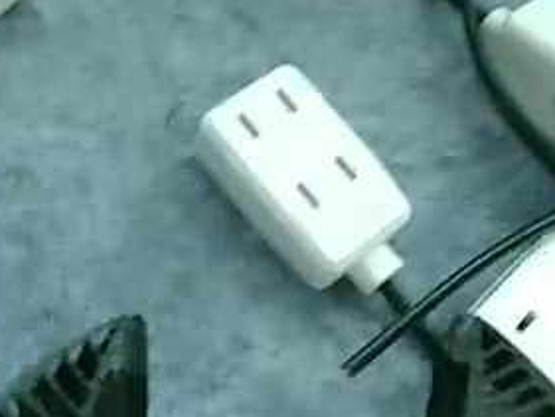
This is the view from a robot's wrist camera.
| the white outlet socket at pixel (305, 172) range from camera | 20.7 cm |
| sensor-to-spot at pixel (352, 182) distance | 20.8 cm |
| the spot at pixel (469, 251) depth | 22.4 cm |
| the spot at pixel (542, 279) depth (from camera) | 20.5 cm |
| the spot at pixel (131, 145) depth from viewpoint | 22.4 cm |
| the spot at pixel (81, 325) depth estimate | 20.4 cm |
